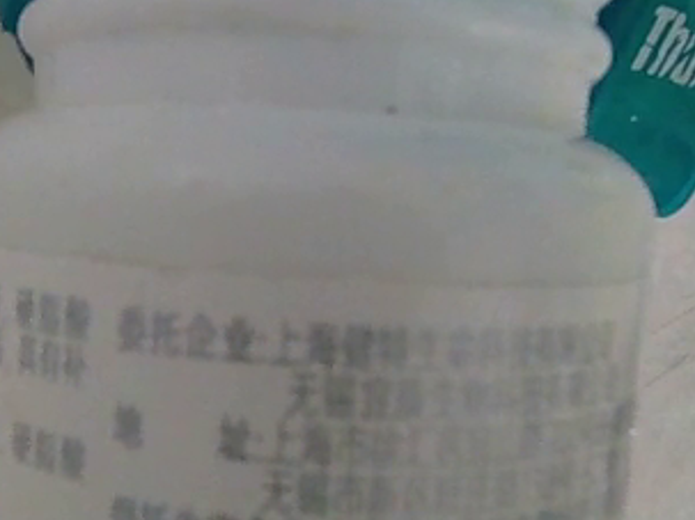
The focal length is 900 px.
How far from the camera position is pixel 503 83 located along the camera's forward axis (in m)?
0.06

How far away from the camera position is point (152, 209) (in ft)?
0.17

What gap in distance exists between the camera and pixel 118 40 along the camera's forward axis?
57 millimetres

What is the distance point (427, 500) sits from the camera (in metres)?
0.05

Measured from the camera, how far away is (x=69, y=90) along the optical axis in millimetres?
59

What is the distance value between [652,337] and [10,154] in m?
0.15

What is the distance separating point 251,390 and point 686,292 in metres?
0.14

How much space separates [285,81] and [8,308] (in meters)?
0.02

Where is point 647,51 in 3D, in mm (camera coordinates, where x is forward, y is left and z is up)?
(99, -31, 22)

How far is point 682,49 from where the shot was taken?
101mm

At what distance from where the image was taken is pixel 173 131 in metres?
0.05

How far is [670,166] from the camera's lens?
0.11m

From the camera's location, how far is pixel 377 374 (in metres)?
0.05

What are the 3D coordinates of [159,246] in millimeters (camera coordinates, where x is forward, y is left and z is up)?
(52, 11, 1)

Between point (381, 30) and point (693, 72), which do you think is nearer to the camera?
point (381, 30)

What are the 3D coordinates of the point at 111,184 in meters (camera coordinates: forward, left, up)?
(0.053, 0.014, 0.005)

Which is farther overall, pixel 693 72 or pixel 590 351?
pixel 693 72

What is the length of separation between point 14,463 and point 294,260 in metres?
0.02
